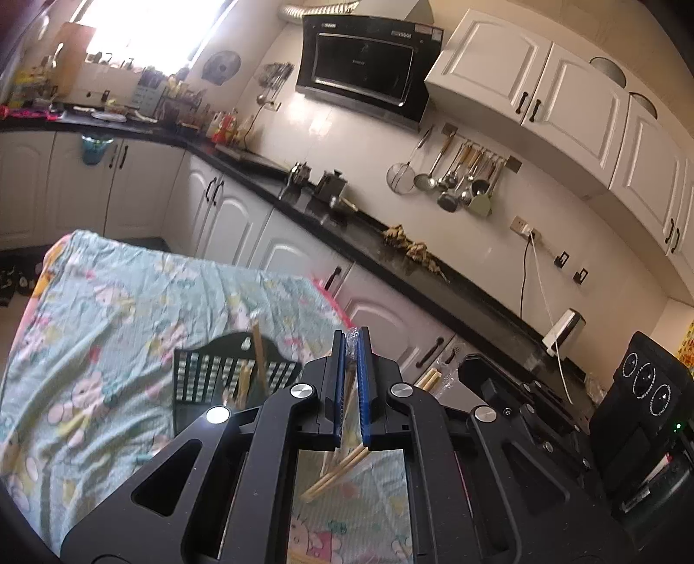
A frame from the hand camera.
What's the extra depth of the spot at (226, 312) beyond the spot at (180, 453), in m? It's 0.5 metres deeper.
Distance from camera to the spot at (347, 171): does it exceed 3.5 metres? no
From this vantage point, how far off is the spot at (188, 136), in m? 1.3 metres from the camera.
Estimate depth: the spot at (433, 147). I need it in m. 1.2 metres or so.
